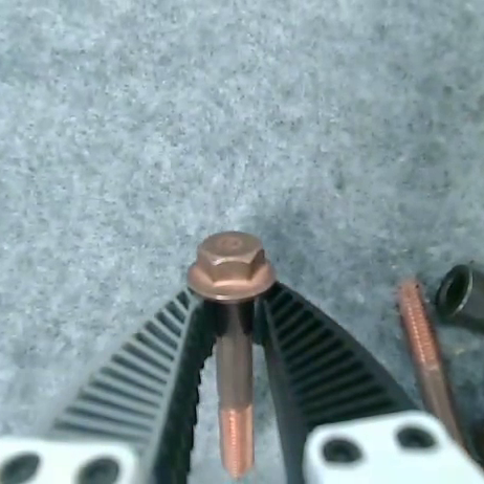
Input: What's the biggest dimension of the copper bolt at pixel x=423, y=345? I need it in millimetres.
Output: 45 mm
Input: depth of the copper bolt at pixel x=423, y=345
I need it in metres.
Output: 0.145 m
